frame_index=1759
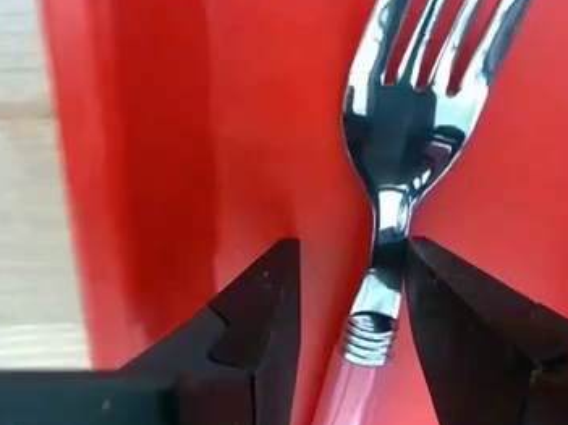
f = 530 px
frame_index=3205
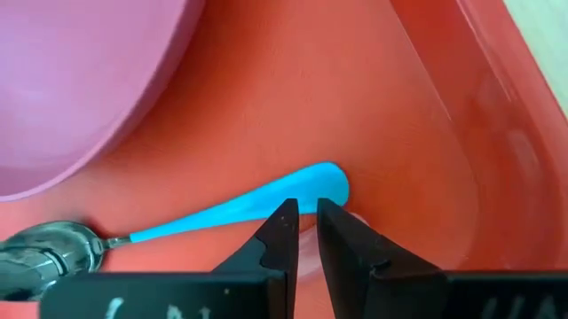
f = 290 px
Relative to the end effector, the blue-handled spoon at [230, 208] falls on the left.
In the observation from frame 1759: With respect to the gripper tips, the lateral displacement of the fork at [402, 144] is 10 millimetres right.
